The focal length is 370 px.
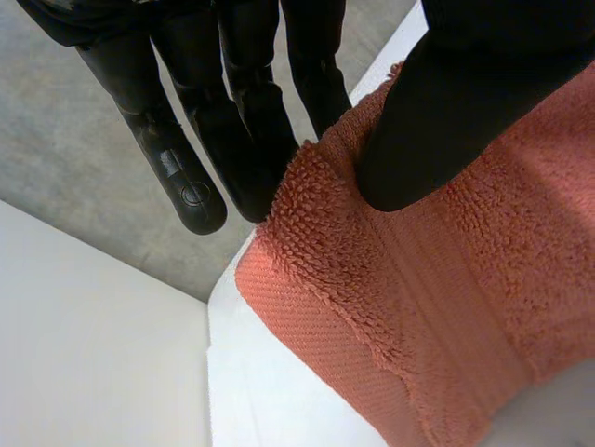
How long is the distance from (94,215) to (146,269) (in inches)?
5.07

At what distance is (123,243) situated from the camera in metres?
0.640

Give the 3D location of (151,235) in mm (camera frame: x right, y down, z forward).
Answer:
(-262, 15, 648)

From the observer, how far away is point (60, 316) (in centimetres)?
43.1

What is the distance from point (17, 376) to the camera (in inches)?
13.22

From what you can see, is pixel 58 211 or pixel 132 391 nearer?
pixel 132 391

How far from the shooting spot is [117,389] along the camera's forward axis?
0.390 metres

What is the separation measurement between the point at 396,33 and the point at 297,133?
0.246 metres

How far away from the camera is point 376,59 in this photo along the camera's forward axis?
64.6 centimetres

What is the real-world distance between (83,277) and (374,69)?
22.55 inches

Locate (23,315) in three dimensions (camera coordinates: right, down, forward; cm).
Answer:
(-30.3, 9.8, 39.9)

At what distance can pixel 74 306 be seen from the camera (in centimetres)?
46.0

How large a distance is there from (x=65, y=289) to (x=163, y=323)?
5.51 inches

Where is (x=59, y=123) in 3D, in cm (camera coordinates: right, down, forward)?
(-37.0, -15.9, 55.9)

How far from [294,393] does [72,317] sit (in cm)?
30.0

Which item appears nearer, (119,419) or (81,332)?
(119,419)

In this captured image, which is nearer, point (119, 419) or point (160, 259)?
point (119, 419)

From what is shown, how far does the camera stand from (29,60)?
1.724ft

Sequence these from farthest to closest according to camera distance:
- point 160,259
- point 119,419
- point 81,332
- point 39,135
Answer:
point 160,259 → point 39,135 → point 81,332 → point 119,419

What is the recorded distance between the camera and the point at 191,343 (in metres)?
0.546

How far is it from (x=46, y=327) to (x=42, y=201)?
0.272 m

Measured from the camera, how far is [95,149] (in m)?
0.583

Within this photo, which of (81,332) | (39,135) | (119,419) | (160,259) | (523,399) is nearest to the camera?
(523,399)
